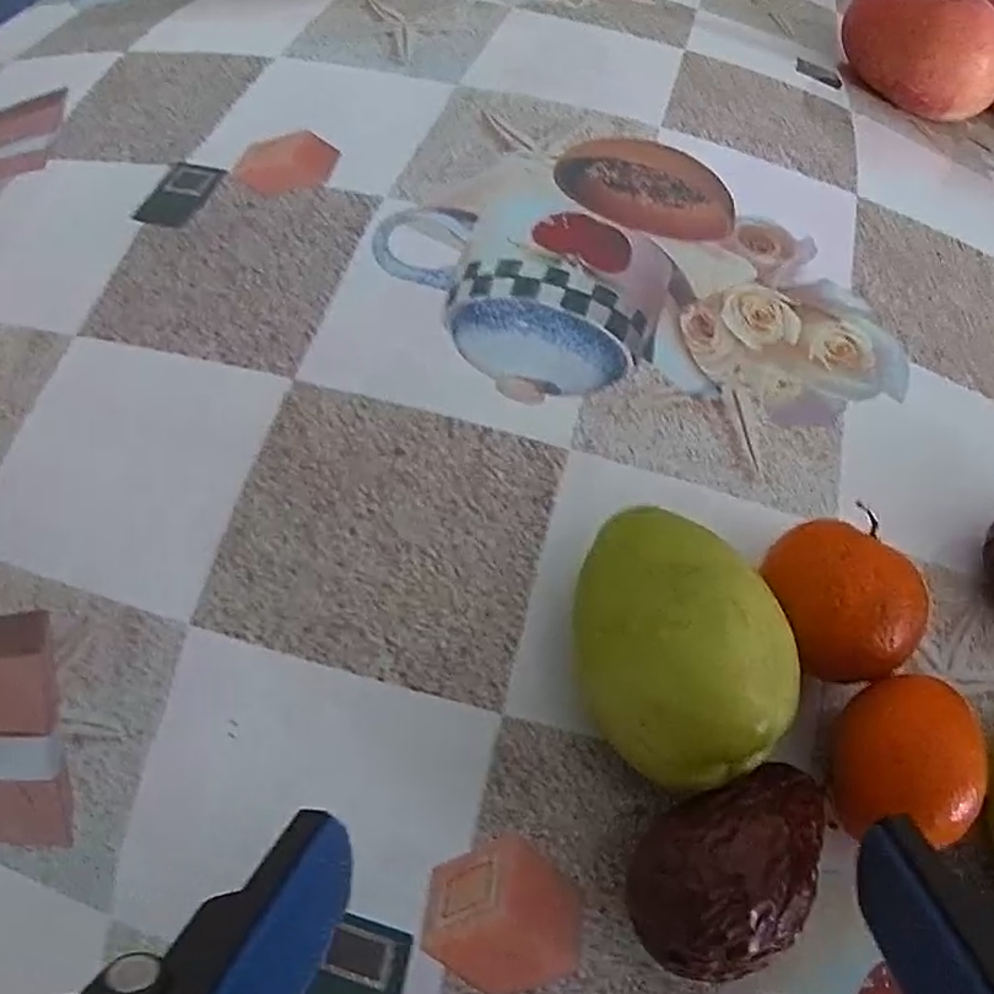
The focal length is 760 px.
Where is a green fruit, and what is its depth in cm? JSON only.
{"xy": [685, 653], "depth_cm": 12.0}
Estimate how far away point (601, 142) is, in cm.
19.7
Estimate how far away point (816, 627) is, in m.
0.137
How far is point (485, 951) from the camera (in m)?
0.130
